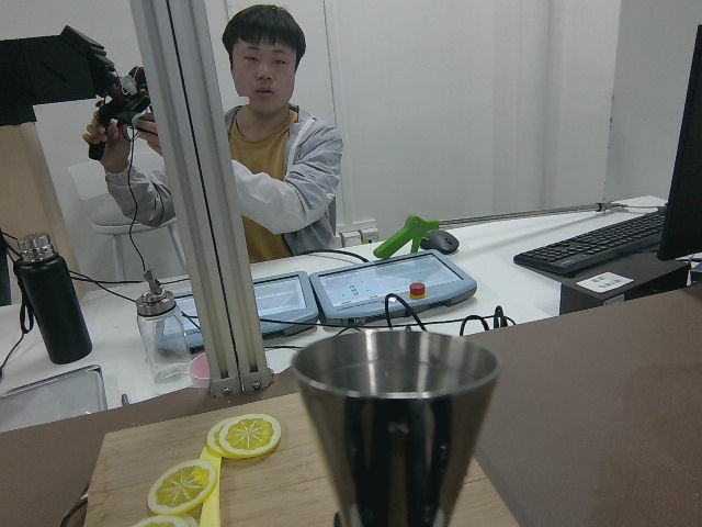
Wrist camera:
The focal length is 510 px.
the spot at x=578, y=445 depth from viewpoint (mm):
460
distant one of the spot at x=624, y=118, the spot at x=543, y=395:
spot at x=624, y=118
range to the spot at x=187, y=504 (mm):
403
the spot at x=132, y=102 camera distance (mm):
1031
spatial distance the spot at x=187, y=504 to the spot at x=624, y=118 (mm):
2128
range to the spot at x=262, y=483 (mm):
430
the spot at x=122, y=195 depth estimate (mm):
1213
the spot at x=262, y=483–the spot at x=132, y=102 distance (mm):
873
